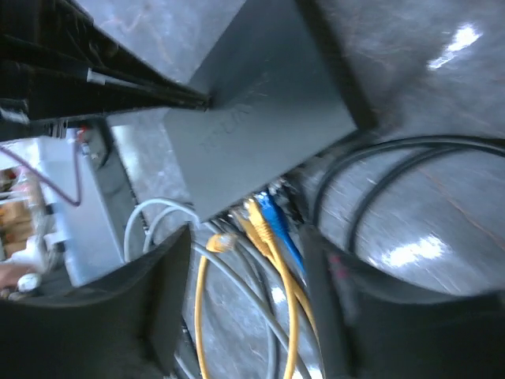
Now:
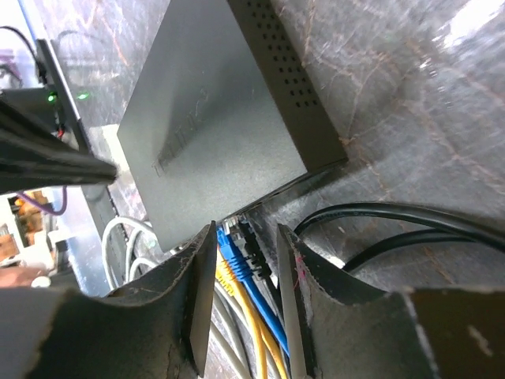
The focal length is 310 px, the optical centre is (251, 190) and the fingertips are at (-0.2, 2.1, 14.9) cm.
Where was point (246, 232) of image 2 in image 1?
[289, 193]
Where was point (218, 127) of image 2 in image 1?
[276, 103]
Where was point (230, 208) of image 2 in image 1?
[280, 170]
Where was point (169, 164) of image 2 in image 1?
[220, 139]
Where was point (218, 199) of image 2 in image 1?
[269, 163]
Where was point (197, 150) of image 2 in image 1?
[252, 125]
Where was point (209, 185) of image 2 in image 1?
[261, 152]
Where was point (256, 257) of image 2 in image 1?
[296, 214]
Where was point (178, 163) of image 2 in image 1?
[231, 137]
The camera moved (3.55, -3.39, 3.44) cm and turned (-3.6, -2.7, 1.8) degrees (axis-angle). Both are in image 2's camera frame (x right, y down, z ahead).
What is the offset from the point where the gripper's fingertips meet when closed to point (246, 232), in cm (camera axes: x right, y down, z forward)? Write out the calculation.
In image 1: (289, 193)
Lens distortion: small
With the camera's turn undone = (289, 193) rotated by (3.6, 2.7, -1.8) degrees = (304, 172)
Shift in y = 172 - 232 = -60 px
Pixels from centre = 172 - 190 = -18 px
Depth = (focal length × move down - pixels from centre × move ahead) / shift = (310 × (-3.39) - (-18) × 3.44) / (-60) = (-1050.9 - (-61.92)) / (-60) = -988.98 / (-60) = 16.5 cm
Right of the camera = (x - centre x) × depth / focal length = (246 - 251) × 16.5 / 310 = -0.3 cm
Down from the camera = (y - centre y) × depth / focal length = (232 - 190) × 16.5 / 310 = 2.2 cm
From the fingertips = (right, down, depth) - fingertips = (-0.3, 2.2, 16.5) - (-0.2, 2.1, 14.9) = (-0.1, 0.1, 1.6) cm
Between the fingers? maybe
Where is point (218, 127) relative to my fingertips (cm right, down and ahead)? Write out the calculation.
In image 1: (276, 103)
Lens distortion: small
With the camera's turn undone = (276, 103) rotated by (3.6, 2.7, -1.8) degrees = (288, 80)
Shift in x = 288 - 218 = 70 px
Pixels from centre = 288 - 251 = 37 px
Depth = (focal length × move right - pixels from centre × move ahead) / shift = (310 × 3.55 - 37 × 3.44) / 70 = (1100.5 - 127.28) / 70 = 973.22 / 70 = 13.9 cm
Right of the camera = (x - centre x) × depth / focal length = (218 - 251) × 13.9 / 310 = -1.5 cm
Down from the camera = (y - centre y) × depth / focal length = (127 - 190) × 13.9 / 310 = -2.8 cm
From the fingertips = (right, down, depth) - fingertips = (-1.5, -2.8, 13.9) - (-0.2, 2.1, 14.9) = (-1.3, -4.9, -1.0) cm
Between the fingers? no
